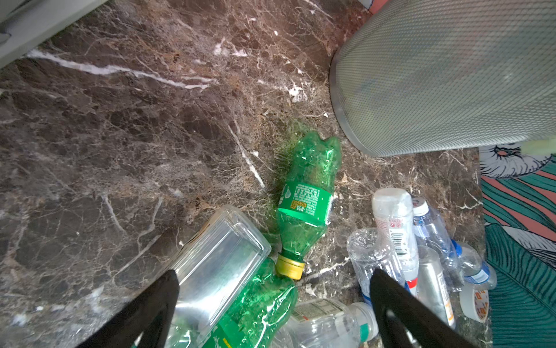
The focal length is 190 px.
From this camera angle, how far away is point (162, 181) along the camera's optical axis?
0.653 feet

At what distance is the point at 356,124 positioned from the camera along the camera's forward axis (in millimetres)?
304

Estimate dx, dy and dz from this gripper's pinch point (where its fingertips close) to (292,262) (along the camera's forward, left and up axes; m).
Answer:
(0.118, -0.022, -0.045)

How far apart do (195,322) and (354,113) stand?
0.302m

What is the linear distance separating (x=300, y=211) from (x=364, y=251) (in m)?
0.129

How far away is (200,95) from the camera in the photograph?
0.226m

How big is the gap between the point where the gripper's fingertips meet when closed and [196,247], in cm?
9.3

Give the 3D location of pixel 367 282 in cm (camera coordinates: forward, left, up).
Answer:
(27.2, -13.4, -14.9)

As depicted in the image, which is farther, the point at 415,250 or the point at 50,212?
the point at 415,250

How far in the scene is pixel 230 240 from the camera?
6.72 inches

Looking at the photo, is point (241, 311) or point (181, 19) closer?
point (241, 311)

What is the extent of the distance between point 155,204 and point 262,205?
0.385ft

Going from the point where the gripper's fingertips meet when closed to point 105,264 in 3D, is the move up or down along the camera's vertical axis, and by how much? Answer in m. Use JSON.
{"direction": "down", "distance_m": 0.028}

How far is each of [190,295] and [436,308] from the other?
399 millimetres

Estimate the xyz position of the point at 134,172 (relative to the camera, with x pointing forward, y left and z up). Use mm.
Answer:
(189, 133, -4)

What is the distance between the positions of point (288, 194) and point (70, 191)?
200 mm

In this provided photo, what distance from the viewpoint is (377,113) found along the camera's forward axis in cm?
26.9

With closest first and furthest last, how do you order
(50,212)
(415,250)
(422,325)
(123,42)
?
(422,325), (50,212), (123,42), (415,250)

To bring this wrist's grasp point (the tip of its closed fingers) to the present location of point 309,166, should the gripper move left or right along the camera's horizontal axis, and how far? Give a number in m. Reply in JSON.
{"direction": "right", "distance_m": 0.045}

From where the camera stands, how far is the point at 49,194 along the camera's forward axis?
159 millimetres

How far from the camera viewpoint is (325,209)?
8.59 inches

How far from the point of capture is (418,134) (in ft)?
0.830

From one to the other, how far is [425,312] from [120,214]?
224 millimetres

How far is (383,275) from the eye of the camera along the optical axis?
3.39 inches

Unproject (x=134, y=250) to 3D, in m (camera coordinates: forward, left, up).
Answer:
(0.182, 0.128, -0.072)

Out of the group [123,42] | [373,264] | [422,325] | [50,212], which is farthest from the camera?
[373,264]
